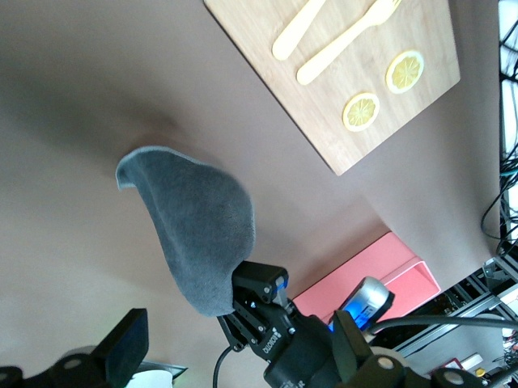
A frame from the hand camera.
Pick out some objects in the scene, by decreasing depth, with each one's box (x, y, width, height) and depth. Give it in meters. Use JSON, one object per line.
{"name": "pink plastic box", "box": [294, 232, 147, 91], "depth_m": 0.711}
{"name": "lemon slice", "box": [342, 93, 38, 39], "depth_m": 0.461}
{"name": "lemon slice", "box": [385, 50, 39, 44], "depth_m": 0.442}
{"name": "wooden fork", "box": [296, 0, 105, 85], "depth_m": 0.392}
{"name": "wooden utensil handle", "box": [296, 18, 74, 67], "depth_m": 0.387}
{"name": "wooden utensil handle", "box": [272, 0, 53, 61], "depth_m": 0.355}
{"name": "wooden cutting board", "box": [205, 0, 255, 175], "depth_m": 0.339}

